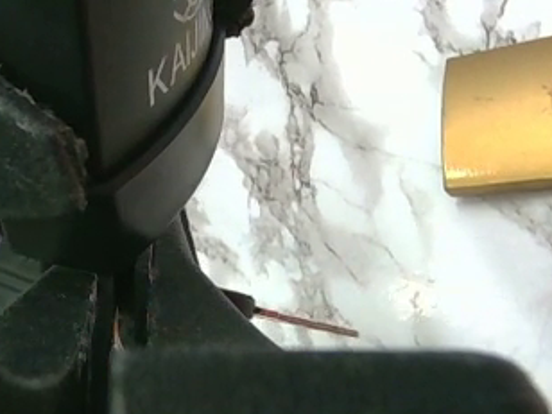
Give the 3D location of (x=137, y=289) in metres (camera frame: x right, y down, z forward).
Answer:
(-0.019, 0.011, 0.097)

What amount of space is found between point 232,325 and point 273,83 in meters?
0.344

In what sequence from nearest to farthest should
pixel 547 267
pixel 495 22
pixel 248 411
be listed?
pixel 248 411
pixel 547 267
pixel 495 22

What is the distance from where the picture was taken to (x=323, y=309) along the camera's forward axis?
346 mm

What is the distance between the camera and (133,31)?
8.4 centimetres

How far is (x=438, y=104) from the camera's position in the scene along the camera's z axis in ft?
1.146

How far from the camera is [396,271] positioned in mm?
332

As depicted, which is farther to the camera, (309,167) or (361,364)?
(309,167)

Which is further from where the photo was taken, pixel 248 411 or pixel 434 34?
pixel 434 34

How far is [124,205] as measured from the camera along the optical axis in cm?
9.4

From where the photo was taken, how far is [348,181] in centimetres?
36.3

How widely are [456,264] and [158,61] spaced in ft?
0.810

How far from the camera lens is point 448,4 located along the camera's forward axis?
0.366 m

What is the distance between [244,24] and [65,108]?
58mm

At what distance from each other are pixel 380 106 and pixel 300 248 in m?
0.083

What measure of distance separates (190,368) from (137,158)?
6.5 cm

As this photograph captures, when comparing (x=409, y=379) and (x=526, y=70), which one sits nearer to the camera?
(x=409, y=379)

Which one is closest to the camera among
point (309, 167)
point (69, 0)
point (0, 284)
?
point (69, 0)

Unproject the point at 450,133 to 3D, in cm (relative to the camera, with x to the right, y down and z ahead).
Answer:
(7.5, -3.3, 31.9)

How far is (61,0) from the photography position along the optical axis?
0.246 ft

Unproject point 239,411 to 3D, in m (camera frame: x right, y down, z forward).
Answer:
(-0.002, 0.009, 0.033)

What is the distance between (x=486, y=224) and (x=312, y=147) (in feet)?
0.342

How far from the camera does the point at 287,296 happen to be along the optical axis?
36.0 centimetres
